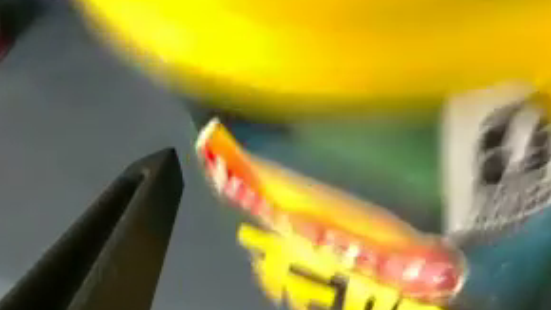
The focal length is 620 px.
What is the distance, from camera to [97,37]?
1.303ft

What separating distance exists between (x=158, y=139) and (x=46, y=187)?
5.8cm

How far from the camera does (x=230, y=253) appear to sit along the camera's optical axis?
28.6cm

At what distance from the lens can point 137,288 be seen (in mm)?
107

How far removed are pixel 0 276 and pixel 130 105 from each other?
10.9cm

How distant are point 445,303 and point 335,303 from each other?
0.02 meters

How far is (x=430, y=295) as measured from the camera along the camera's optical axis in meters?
0.09

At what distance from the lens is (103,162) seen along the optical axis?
33.5 centimetres

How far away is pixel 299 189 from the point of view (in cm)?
7.7

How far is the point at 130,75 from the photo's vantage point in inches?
14.77

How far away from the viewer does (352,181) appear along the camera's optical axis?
0.235ft

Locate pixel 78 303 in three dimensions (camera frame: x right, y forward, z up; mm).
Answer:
(-26, 88, -20)

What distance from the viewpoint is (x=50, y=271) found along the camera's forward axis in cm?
9.4

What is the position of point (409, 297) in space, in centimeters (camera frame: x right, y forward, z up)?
(2.0, 9.1, -2.1)

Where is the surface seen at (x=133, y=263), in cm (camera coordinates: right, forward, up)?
(-2.2, 10.5, -1.8)
